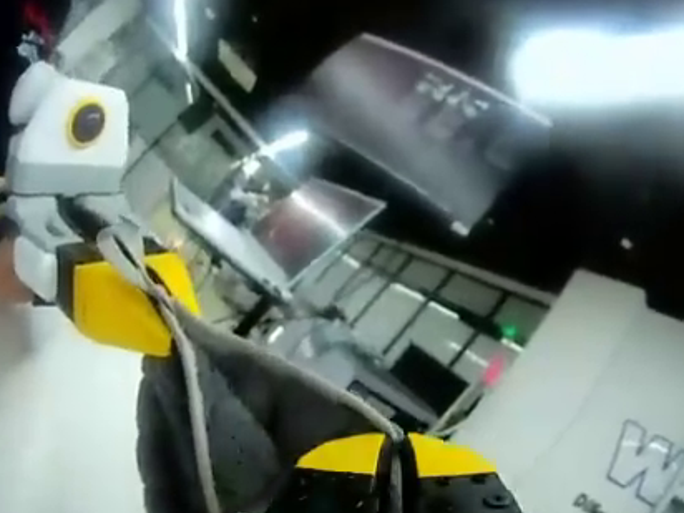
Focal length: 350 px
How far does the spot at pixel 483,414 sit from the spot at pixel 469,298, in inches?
About 79.9 inches apart.
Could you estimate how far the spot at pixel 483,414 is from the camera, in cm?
It's 240.7 centimeters away.
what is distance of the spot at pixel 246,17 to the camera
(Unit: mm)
It's 3338 millimeters away.
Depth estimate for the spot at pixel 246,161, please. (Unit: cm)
It's 532.9 centimeters away.
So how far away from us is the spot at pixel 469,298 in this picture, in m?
Roughly 4.233 meters.
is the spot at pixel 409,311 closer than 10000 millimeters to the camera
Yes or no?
yes
